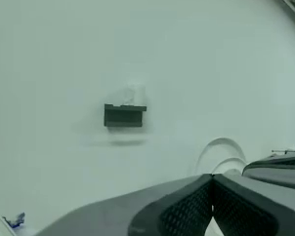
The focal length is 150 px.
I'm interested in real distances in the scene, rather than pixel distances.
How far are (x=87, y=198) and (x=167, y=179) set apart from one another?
41.7 centimetres

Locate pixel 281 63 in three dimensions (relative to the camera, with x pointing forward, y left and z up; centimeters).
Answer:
(104.4, -137.0, 58.3)

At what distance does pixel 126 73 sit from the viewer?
2.355 ft

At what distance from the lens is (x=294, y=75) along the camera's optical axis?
1.140 metres

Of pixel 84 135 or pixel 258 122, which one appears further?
pixel 258 122

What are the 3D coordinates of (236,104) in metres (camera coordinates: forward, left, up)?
(0.904, -0.611, 0.088)

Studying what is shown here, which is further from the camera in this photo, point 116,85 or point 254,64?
point 254,64

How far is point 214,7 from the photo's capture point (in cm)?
78.9

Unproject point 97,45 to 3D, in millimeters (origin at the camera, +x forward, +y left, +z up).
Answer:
(672, 244, 323)

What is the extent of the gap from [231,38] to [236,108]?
0.535 metres

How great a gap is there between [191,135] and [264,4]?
155.6 centimetres

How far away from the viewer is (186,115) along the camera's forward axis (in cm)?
81.3

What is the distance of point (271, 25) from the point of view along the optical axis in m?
0.968

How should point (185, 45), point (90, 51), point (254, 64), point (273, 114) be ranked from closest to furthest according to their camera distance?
1. point (90, 51)
2. point (185, 45)
3. point (254, 64)
4. point (273, 114)

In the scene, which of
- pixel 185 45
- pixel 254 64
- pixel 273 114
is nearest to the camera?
pixel 185 45

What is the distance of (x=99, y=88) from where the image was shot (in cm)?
69.7

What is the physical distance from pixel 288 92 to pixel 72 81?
1.929 metres

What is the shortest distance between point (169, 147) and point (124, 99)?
0.343 meters

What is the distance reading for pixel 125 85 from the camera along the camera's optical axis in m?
0.724

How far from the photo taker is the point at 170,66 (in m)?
0.764

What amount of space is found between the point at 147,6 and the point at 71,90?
564mm

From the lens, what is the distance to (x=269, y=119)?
3.388 feet

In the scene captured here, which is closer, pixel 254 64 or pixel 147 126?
pixel 147 126
